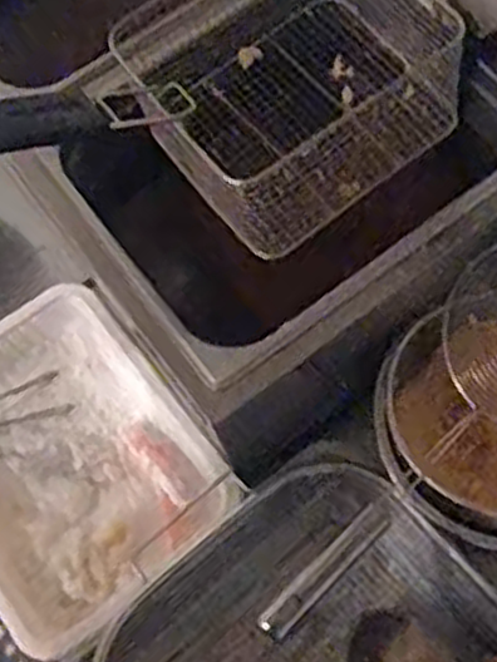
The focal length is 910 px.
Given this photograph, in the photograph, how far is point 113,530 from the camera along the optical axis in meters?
0.76

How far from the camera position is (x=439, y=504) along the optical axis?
654 mm

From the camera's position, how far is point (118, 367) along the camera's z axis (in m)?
0.80

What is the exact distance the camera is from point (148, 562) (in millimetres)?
720

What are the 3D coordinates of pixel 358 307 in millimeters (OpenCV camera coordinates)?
(77, -16, 630)

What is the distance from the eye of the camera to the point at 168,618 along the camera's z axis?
2.389ft

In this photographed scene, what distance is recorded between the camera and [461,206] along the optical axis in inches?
25.30

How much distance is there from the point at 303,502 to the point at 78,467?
18.8cm

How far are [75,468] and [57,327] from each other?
0.12 meters

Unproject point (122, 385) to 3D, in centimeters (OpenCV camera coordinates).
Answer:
(-10.9, 4.7, 80.3)

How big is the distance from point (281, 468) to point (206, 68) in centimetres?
32.5

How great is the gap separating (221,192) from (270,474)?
0.22 metres

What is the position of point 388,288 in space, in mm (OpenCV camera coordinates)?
(99, -30, 636)

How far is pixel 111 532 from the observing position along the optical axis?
75.9 cm

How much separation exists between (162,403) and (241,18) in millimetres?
329

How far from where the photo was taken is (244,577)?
734 millimetres

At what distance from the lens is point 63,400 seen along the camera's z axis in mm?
812
